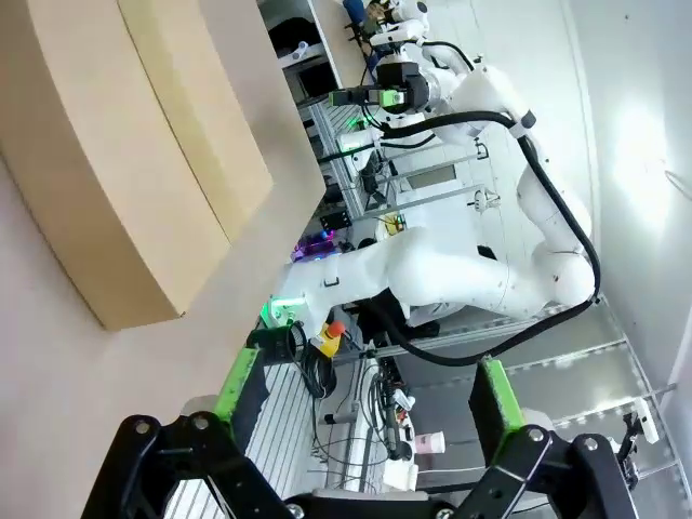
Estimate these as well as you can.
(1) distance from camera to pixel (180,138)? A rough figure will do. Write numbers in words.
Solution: Thirty-two centimetres
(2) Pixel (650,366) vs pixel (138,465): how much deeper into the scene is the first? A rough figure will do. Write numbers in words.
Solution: Two hundred nine centimetres
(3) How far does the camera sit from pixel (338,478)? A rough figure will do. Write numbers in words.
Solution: Eighty-five centimetres
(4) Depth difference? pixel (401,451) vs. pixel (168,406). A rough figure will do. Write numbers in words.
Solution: Seventy-seven centimetres
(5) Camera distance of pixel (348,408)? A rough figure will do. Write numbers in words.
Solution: One hundred six centimetres
